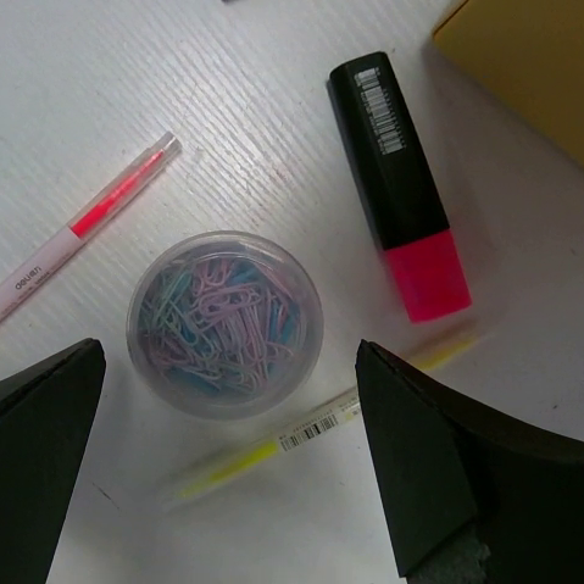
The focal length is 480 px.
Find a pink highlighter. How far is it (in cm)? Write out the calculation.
Pixel: (390, 170)
Opposite edges: (351, 61), (443, 316)
Size in pixels = sqrt((443 - 351)^2 + (316 - 61)^2) = 271 px
Real size: about 10.4 cm
Depth = focal length * real size / size in pixels = 480 * 10.4 / 271 = 18.4 cm
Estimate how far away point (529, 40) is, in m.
0.149
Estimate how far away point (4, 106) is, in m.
0.181
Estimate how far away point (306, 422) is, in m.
0.200
